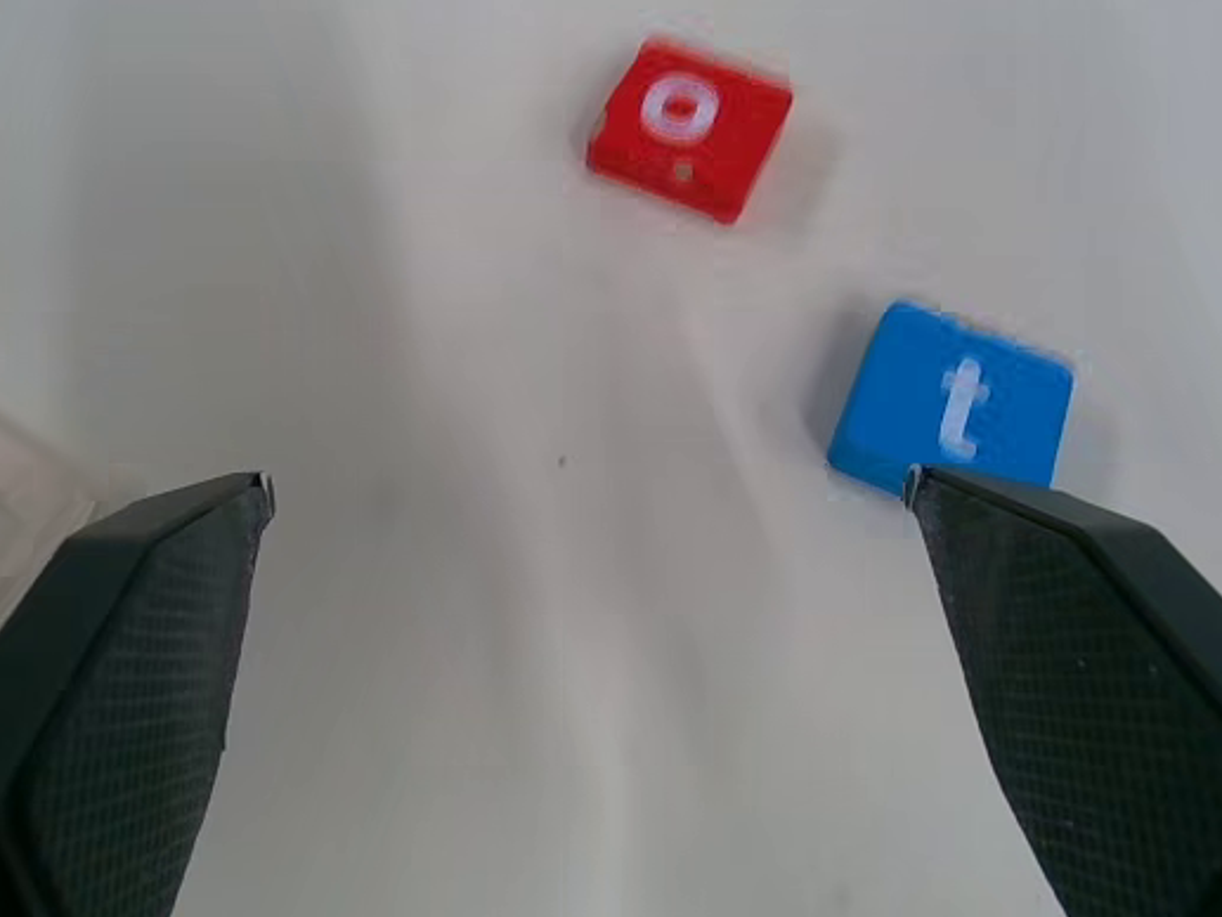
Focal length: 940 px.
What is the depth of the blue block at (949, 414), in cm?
14.3
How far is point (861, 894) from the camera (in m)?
0.128
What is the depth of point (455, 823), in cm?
13.4
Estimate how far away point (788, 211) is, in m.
0.183
